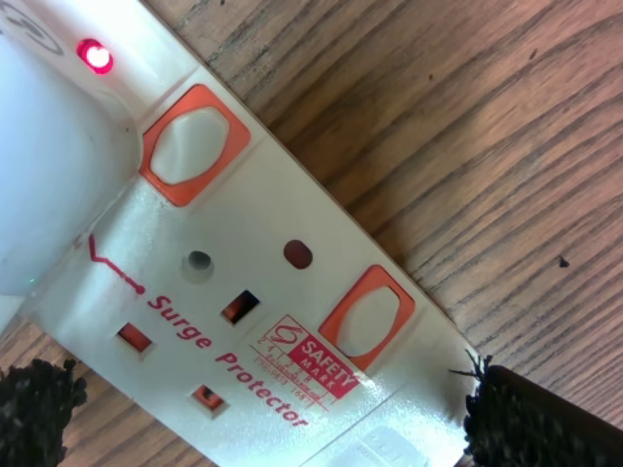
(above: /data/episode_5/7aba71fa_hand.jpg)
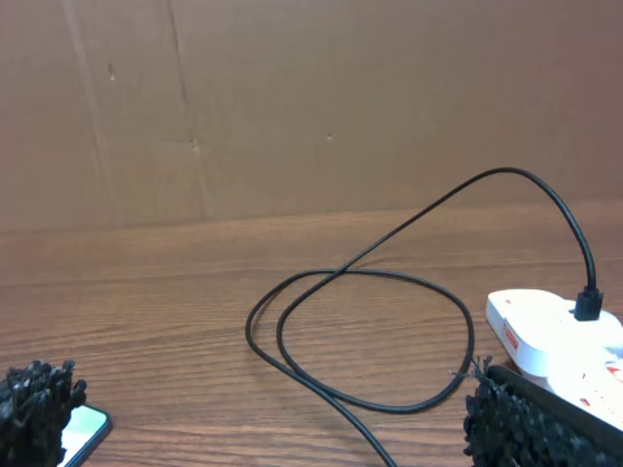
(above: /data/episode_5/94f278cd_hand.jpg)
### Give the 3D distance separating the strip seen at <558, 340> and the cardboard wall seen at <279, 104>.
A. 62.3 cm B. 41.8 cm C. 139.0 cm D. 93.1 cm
B

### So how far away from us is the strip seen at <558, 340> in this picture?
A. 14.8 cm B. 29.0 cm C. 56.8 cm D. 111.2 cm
B

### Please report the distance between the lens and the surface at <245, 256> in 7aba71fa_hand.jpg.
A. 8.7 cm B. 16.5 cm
A

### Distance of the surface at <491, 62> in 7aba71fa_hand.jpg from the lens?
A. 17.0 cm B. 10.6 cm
B

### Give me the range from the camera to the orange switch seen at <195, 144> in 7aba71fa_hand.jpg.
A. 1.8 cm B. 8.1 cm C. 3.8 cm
B

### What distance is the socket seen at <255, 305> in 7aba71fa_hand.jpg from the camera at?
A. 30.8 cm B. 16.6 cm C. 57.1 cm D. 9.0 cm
D

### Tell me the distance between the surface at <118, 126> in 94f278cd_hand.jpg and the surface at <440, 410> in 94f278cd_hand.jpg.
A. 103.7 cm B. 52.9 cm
B

